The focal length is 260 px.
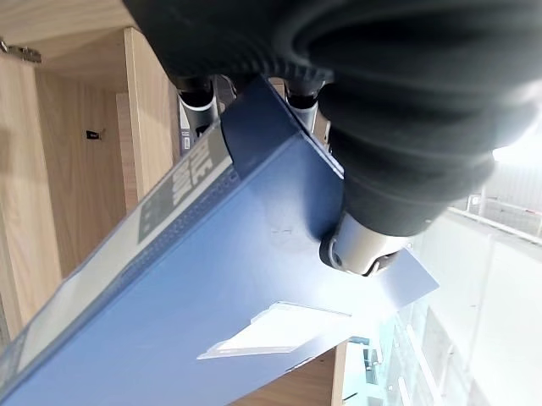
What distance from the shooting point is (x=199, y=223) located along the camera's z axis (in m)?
0.091

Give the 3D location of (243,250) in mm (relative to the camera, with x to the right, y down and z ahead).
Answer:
(-13, 13, 104)

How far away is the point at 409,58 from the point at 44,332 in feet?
0.603

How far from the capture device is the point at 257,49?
2.52 inches

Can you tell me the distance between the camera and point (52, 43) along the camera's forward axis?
0.485 metres

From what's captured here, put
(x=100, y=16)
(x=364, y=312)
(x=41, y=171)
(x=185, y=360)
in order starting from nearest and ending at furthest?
(x=185, y=360) → (x=364, y=312) → (x=100, y=16) → (x=41, y=171)

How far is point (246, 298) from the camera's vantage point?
0.127 m

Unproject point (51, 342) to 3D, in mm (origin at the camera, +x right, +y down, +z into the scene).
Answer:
(-103, 57, 121)

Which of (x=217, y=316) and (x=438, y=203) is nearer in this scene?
(x=438, y=203)

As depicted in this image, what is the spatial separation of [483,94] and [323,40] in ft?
0.100

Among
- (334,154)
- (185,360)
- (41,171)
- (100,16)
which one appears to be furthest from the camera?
(41,171)

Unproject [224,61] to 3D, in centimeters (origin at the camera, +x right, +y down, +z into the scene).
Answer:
(-1.4, -4.3, 7.4)

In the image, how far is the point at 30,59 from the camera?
537 mm

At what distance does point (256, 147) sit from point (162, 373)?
0.138 m

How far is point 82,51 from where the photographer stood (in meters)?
0.509

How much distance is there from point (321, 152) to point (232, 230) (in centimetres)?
4.1

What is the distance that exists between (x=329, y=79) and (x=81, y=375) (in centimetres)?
16.5

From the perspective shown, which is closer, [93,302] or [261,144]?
[261,144]

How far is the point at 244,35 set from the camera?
0.061 meters

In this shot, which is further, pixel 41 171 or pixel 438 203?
pixel 41 171

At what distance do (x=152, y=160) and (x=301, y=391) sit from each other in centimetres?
62.0

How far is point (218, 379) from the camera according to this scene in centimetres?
18.1

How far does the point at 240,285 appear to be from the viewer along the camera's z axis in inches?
4.68
